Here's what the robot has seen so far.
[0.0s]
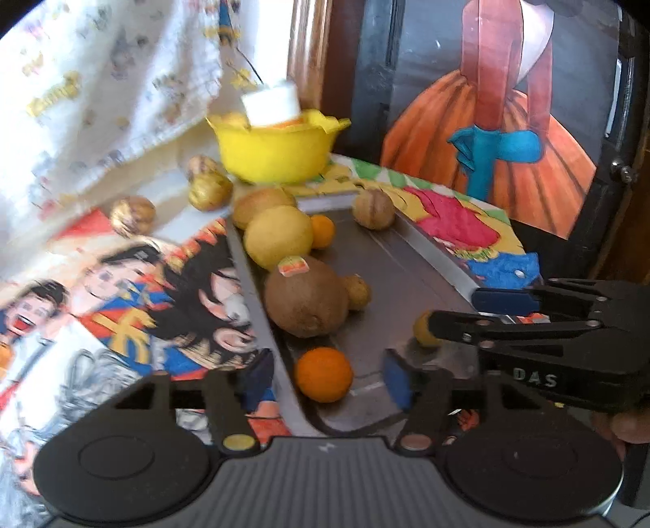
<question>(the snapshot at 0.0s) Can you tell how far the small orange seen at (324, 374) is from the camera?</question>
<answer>About 16.6 cm from the camera.</answer>
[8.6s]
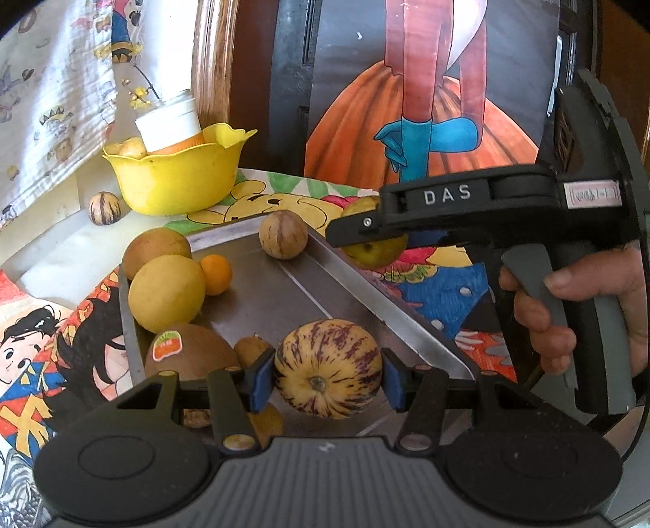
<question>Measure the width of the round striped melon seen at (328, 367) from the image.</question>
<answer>Around 4.7 cm, I'd say.</answer>
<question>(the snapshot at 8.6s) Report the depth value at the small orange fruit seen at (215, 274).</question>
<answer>The small orange fruit seen at (215, 274) sits about 23.0 cm away.</answer>
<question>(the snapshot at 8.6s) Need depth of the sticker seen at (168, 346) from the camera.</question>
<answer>Roughly 13.9 cm.</answer>
